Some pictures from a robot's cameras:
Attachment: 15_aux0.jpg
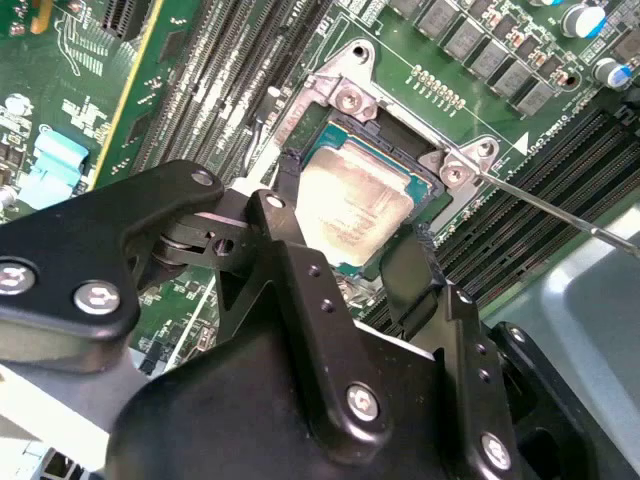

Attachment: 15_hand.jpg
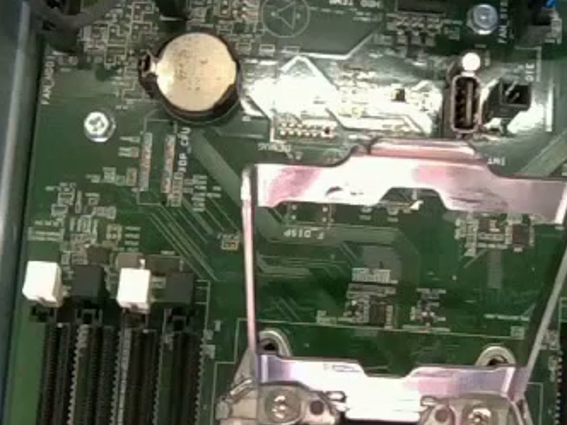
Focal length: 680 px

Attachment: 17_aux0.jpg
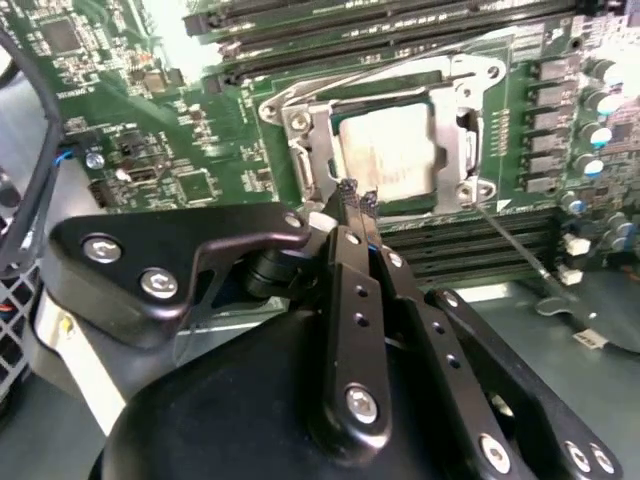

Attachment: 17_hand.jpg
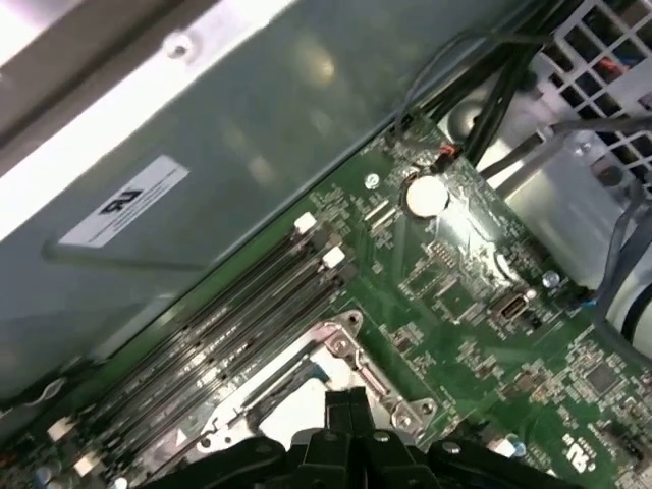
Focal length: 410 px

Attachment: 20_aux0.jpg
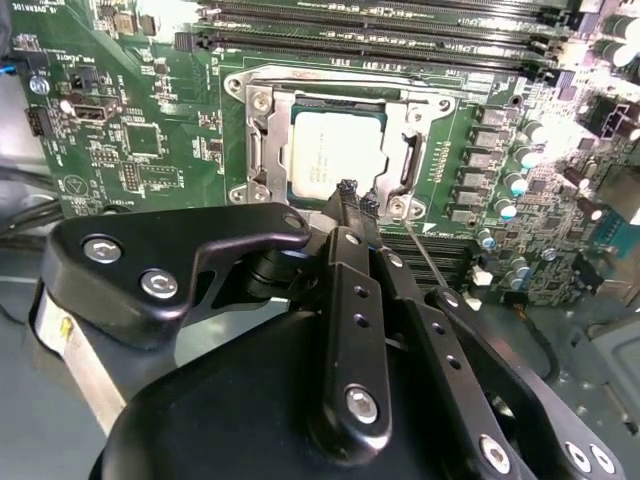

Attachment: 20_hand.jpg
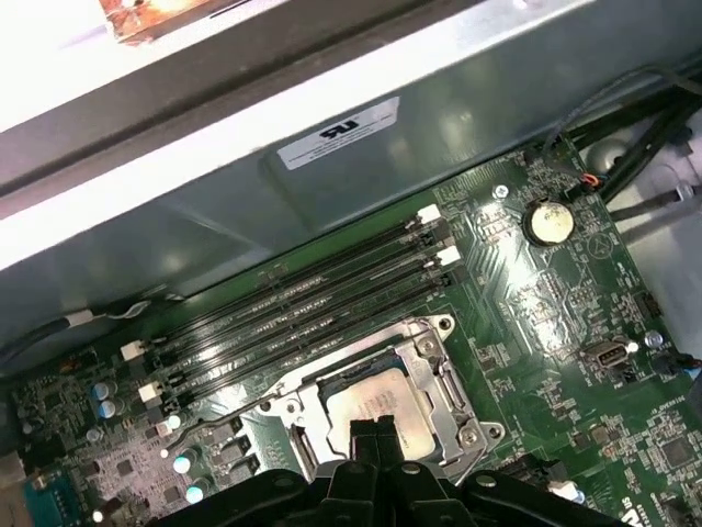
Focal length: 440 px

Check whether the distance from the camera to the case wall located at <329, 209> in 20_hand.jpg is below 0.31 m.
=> yes
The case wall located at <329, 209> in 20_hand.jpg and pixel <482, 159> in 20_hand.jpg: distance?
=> Straight line: 0.084 m.
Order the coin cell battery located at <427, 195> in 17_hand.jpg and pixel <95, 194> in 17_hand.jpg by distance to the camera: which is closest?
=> Pixel <95, 194> in 17_hand.jpg sits closer.
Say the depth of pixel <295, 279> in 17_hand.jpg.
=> Estimated at 0.200 m.
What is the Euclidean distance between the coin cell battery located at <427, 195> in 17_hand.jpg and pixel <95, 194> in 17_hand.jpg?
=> Somewhere around 0.153 m.
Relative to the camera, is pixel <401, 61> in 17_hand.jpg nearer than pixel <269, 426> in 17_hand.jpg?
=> yes
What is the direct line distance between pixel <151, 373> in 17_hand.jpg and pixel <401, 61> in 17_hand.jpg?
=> roughly 0.180 m
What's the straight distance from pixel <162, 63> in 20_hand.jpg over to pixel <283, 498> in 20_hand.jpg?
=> Roughly 0.093 m.
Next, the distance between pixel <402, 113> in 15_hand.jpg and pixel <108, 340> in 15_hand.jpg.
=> Somewhere around 0.091 m.
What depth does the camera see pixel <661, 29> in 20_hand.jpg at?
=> Pixel <661, 29> in 20_hand.jpg sits about 0.132 m away.
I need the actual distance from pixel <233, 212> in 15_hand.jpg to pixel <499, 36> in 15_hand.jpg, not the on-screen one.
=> Straight line: 0.082 m.
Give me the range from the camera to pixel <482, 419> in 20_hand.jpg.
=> Maybe 0.205 m.
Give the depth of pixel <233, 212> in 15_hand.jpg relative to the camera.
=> Approximately 0.170 m.
